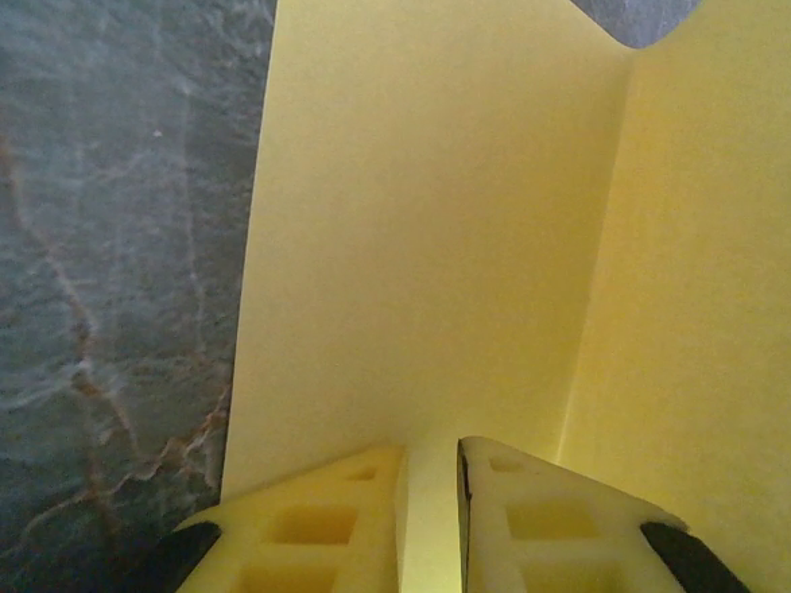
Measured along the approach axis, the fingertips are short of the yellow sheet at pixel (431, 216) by 1.6 centimeters.
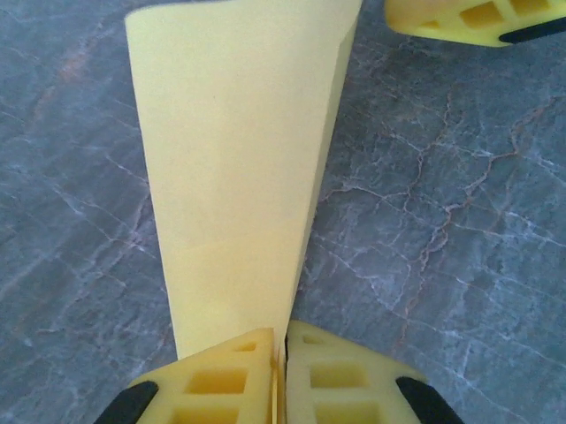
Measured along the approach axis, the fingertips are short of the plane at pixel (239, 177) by 4.0 centimeters.
